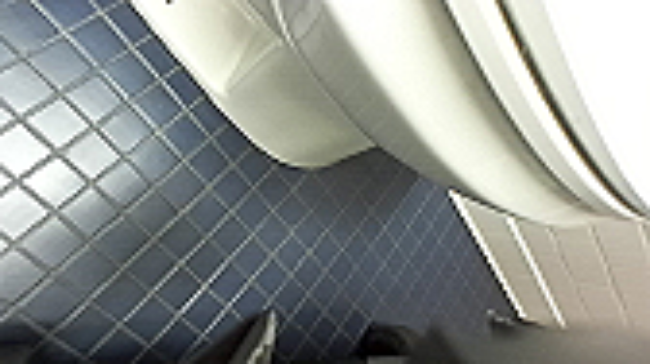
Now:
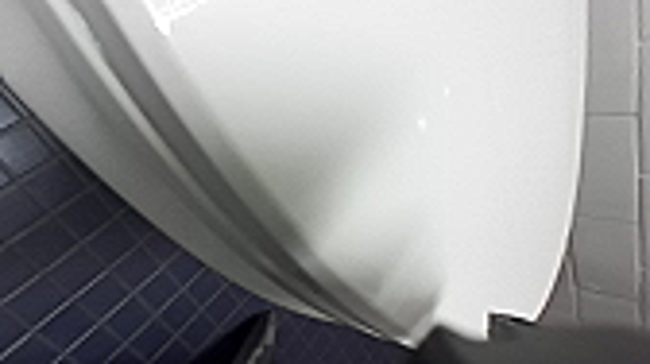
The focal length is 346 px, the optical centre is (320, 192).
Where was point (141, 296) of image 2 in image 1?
[277, 258]
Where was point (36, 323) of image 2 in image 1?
[205, 279]
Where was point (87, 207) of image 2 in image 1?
[230, 181]
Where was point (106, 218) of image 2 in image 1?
[245, 191]
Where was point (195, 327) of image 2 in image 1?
[321, 287]
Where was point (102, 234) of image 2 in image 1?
[244, 204]
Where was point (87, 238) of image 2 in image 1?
[233, 207]
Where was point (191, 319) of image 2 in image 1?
[318, 280]
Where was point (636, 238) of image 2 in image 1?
out of view
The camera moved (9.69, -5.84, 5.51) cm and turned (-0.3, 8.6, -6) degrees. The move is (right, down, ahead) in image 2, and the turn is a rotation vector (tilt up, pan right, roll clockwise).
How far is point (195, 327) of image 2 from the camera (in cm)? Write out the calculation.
In image 1: (321, 287)
Lens distortion: small
With the camera's turn undone = (321, 287) rotated by (0.3, -8.6, 6) degrees = (259, 283)
Shift in x = 259 - 195 = 64 px
Pixels from centre = 259 - 320 = -61 px
Depth = (focal length · move right - pixels from centre · move ahead) / shift = (346 · 9.69 - (-61) · 5.51) / 64 = (3352.74 - (-336.11)) / 64 = 3688.85 / 64 = 57.6 cm
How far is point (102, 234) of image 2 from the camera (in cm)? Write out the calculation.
In image 1: (244, 204)
Lens distortion: small
With the camera's turn undone = (244, 204) rotated by (0.3, -8.6, 6) degrees = (187, 192)
Shift in x = 187 - 102 = 85 px
Pixels from centre = 187 - 320 = -133 px
Depth = (focal length · move right - pixels from centre · move ahead) / shift = (346 · 9.69 - (-133) · 5.51) / 85 = (3352.74 - (-732.83)) / 85 = 4085.57 / 85 = 48.1 cm
